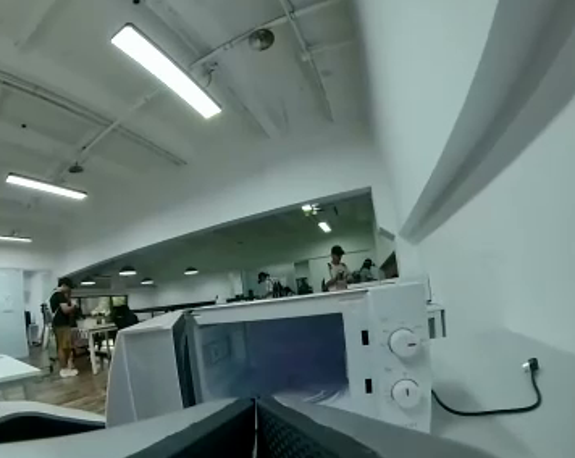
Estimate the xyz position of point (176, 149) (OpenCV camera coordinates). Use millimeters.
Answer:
(-1614, -1245, 3454)

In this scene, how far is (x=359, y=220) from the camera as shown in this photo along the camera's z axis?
499.9 centimetres

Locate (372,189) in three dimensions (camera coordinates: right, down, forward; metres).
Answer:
(0.970, -0.468, 2.815)

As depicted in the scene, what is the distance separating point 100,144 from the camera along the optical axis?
9.677 ft

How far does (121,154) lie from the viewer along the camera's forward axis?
331.7 centimetres

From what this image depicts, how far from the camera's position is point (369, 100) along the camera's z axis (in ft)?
7.987

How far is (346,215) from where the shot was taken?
505.2 centimetres

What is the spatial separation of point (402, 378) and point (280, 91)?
2.951 m

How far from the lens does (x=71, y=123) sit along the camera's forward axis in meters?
2.512

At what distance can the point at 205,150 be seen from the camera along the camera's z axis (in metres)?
3.637

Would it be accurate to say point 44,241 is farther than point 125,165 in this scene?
Yes

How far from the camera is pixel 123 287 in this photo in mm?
4639

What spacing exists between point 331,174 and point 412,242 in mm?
1210

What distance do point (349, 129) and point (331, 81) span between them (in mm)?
723

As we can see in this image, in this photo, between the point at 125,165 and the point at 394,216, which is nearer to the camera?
the point at 394,216

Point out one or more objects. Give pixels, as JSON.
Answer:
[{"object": "microwave", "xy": [294, 344]}]

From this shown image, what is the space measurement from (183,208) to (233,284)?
1.853 meters

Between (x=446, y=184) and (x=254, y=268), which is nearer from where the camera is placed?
(x=446, y=184)
